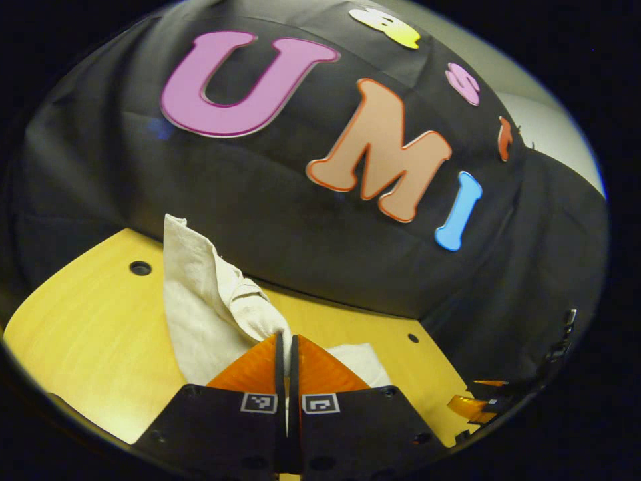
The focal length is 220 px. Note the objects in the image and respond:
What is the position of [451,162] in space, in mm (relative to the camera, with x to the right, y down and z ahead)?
(331, -216, 427)

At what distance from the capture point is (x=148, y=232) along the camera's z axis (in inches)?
15.51

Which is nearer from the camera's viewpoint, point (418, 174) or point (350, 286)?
point (418, 174)

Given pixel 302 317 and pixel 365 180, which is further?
pixel 302 317

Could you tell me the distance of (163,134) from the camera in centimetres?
28.8

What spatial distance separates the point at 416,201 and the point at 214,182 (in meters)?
0.45

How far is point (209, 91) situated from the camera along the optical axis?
0.871 ft

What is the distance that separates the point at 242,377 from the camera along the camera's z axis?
0.08 m

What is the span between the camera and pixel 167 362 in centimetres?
20.7

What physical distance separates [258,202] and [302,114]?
0.707 feet

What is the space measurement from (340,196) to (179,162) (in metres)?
0.34

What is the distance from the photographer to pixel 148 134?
27.7cm

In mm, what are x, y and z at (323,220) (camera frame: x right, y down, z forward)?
(7, -47, 451)

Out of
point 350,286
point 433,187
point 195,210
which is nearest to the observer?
point 195,210

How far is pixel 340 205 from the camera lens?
441 mm

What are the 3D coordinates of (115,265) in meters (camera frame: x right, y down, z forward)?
(-0.441, 0.060, 0.300)

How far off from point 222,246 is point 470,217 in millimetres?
694

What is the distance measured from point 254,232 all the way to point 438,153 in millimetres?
473

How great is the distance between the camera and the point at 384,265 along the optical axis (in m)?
0.55

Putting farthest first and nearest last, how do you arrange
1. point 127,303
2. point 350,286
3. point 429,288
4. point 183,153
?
1. point 429,288
2. point 350,286
3. point 183,153
4. point 127,303

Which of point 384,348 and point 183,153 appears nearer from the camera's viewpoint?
point 183,153

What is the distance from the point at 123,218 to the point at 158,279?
213 millimetres

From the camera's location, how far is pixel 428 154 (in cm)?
40.9
